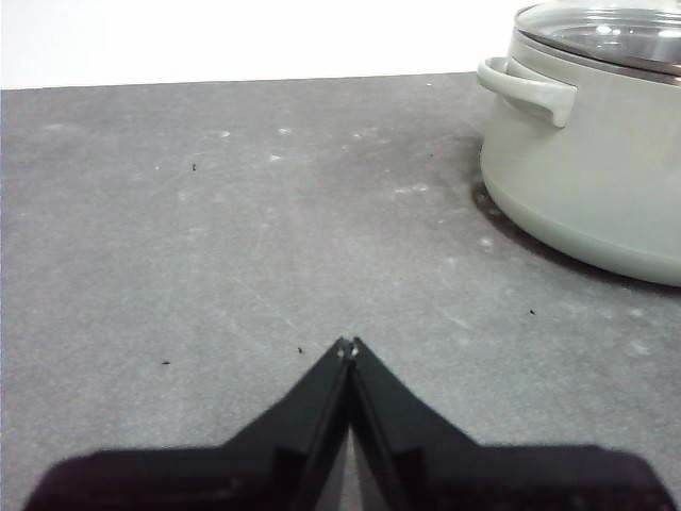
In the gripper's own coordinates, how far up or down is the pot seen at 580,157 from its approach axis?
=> Up: 1.0 inches.
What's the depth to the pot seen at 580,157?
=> 11.5 inches.
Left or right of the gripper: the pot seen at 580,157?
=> Right.
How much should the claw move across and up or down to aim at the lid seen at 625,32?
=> Right: 8.9 inches, up: 4.1 inches.
